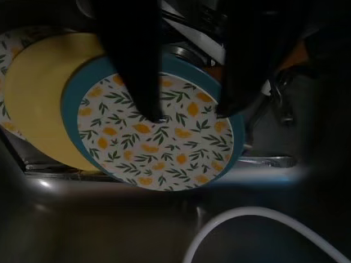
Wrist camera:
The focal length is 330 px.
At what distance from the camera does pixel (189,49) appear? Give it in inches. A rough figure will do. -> 13 in
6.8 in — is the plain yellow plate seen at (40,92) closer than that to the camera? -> no
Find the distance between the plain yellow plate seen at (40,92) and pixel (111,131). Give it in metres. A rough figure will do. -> 0.09 m
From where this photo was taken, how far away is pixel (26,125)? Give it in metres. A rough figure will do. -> 0.38 m
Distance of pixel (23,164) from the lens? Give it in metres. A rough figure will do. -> 0.43 m
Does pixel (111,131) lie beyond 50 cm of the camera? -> no
